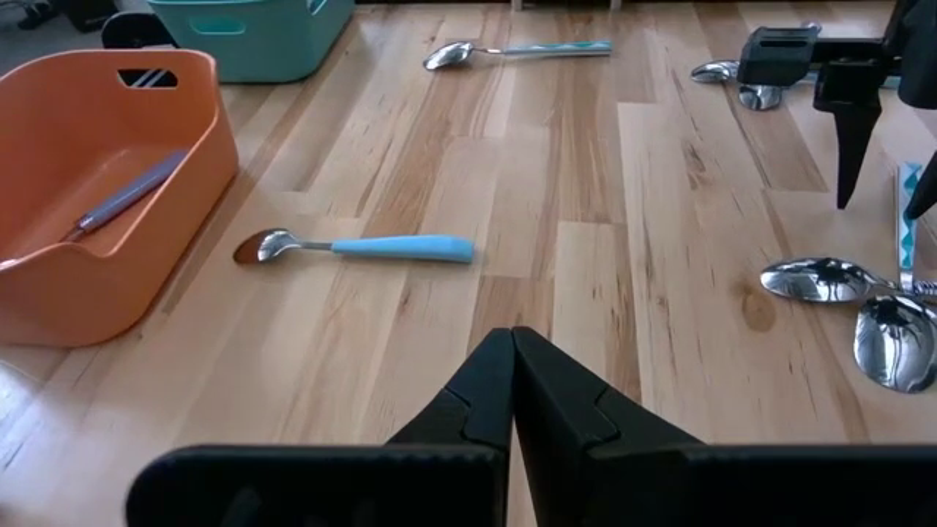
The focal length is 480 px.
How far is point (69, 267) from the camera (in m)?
0.221
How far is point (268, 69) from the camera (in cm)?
43.0
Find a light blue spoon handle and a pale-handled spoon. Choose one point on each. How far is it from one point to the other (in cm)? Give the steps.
Light blue spoon handle: pixel (425, 248), depth ~ 28.5 cm
Pale-handled spoon: pixel (271, 242), depth ~ 30.3 cm
Offset in the image plane ~ 10.0 cm
Depth offset = 30.3 - 28.5 = 1.8 cm
Total distance = sqrt(offset in the image plane**2 + depth offset**2) = sqrt(10.0**2 + 1.8**2) = 10.2 cm
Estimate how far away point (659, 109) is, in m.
0.381
